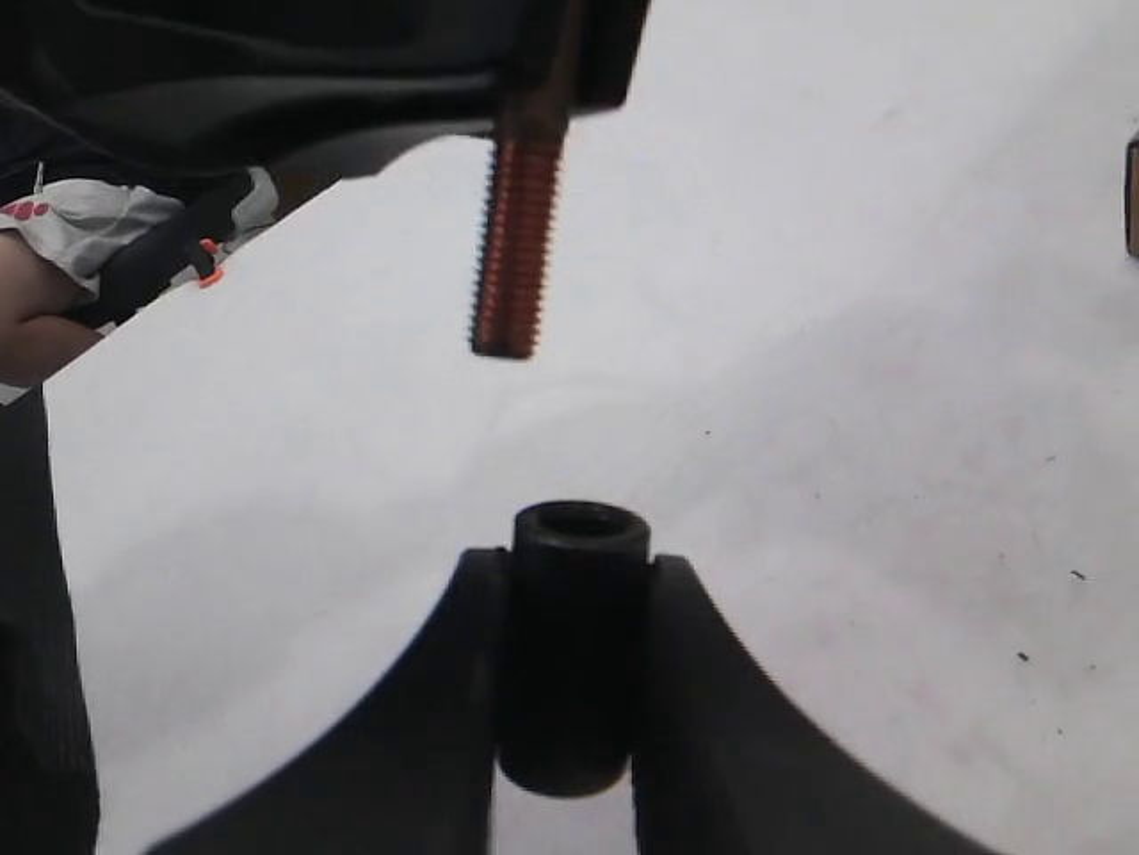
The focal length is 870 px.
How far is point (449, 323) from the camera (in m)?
0.454
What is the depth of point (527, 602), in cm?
10.8
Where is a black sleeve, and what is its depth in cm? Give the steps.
Location: (570, 677)
Opposite edges: (565, 797), (579, 500)
Span in pixels = √((579 − 565)² + (797 − 500)²) = 297 px
Physical span ≈ 3.7 cm
Depth = focal length × physical span / span in pixels = 870 × 3.7 / 297 = 10.8 cm
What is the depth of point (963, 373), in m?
0.306
